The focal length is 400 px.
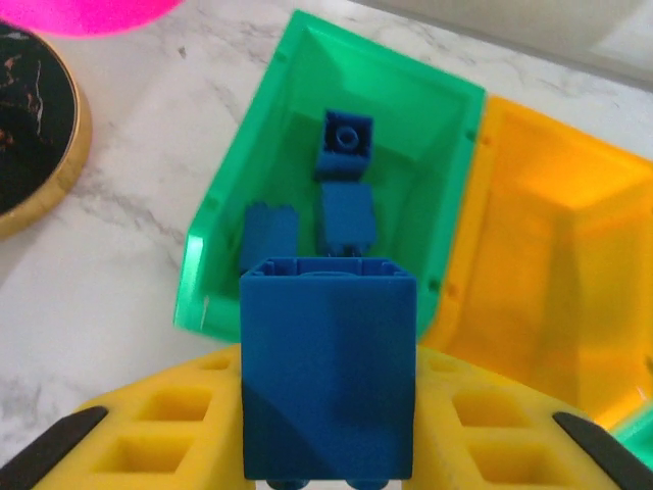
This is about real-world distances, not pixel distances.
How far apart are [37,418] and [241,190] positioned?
167 mm

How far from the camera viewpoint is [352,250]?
0.245 metres

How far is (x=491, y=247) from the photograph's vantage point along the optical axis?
0.948 ft

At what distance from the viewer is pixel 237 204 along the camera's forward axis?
0.211 meters

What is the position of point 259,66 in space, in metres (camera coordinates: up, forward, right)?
(0.132, 0.298, -0.049)

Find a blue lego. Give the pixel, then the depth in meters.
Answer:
(329, 357), 0.065 meters

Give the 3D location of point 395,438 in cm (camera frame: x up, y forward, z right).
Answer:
(-3.1, 6.3, 1.1)

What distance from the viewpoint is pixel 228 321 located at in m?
0.209

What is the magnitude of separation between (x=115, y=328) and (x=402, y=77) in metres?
0.223

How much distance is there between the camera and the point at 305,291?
6.5 cm

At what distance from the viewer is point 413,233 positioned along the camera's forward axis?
0.236m

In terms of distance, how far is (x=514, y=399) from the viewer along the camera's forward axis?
67 millimetres

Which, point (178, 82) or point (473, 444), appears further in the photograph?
point (178, 82)

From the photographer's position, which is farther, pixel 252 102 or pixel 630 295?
pixel 630 295

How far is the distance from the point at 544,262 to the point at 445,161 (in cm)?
13.1

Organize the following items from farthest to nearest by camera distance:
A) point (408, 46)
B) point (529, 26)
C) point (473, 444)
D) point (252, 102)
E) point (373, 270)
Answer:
point (529, 26)
point (408, 46)
point (252, 102)
point (373, 270)
point (473, 444)

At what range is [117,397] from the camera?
0.223ft
